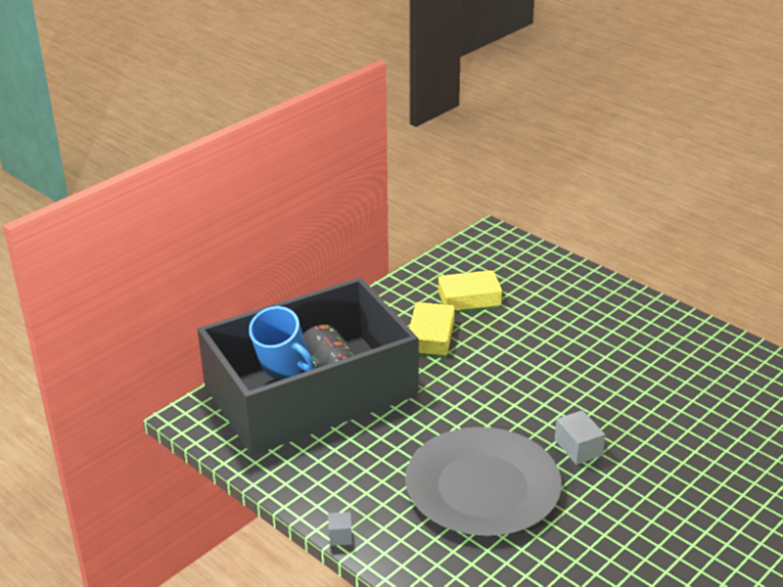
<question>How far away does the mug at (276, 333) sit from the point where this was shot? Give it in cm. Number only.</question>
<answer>199</answer>
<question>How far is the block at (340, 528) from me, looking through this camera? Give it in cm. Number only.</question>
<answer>171</answer>
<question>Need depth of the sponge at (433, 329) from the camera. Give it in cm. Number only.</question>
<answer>209</answer>
